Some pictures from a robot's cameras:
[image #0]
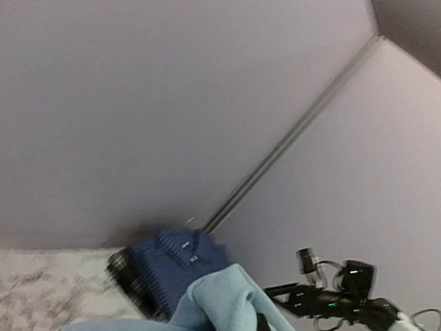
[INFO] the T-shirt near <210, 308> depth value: 81 millimeters
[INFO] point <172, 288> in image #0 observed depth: 609 millimeters
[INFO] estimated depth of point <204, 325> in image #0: 82 millimeters
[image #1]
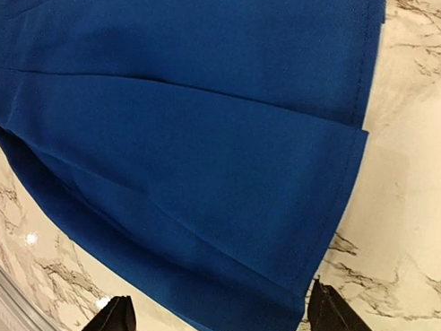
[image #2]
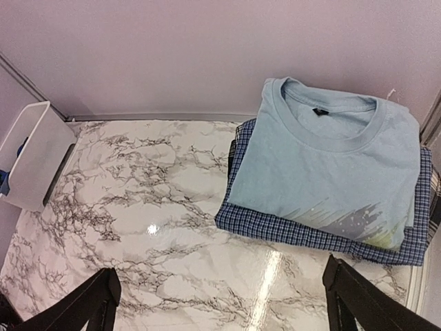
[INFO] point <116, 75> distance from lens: 530 millimeters
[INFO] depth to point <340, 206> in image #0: 761 millimeters
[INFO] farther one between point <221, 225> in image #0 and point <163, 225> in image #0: Point <221, 225> in image #0
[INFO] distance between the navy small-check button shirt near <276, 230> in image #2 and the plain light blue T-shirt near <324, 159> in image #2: 117 millimeters
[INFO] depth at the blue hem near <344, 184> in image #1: 128 millimeters
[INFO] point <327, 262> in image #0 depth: 751 millimeters
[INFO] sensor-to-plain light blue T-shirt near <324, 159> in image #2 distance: 295 millimeters
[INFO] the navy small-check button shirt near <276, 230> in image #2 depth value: 310 millimeters
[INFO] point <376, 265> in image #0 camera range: 668 millimeters
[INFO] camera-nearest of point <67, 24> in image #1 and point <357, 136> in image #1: Point <357, 136> in image #1
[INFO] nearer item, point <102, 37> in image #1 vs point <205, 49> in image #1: Point <205, 49> in image #1
